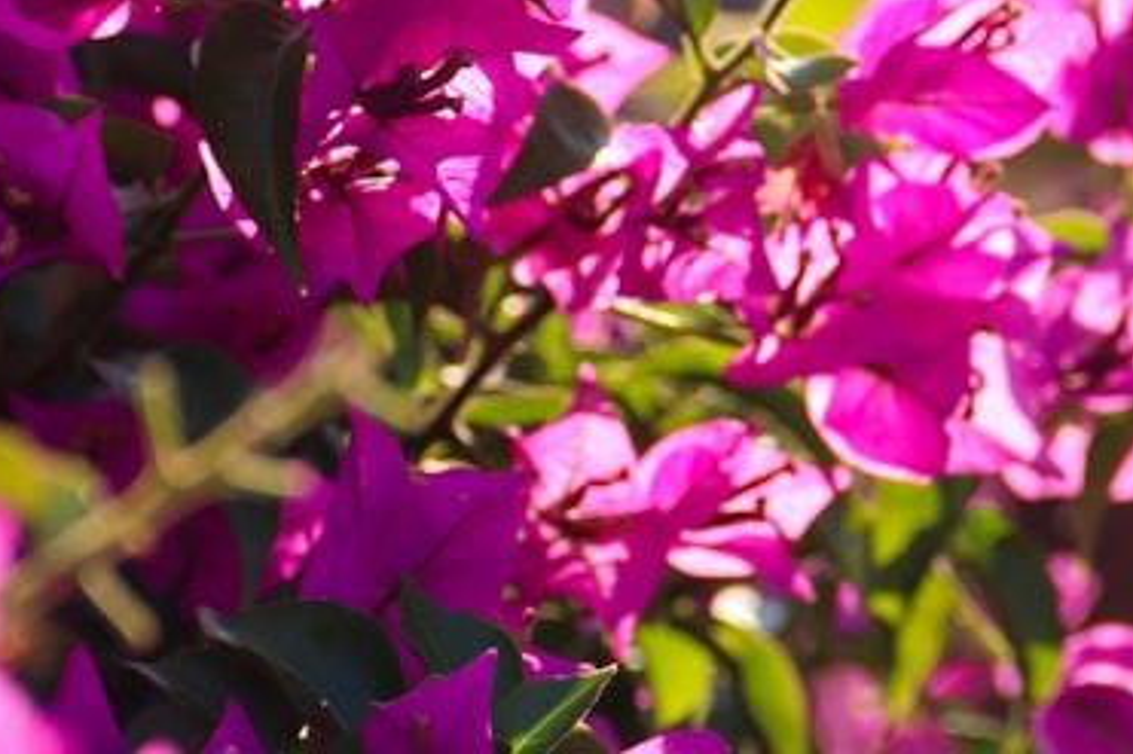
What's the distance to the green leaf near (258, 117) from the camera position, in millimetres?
about 938 mm
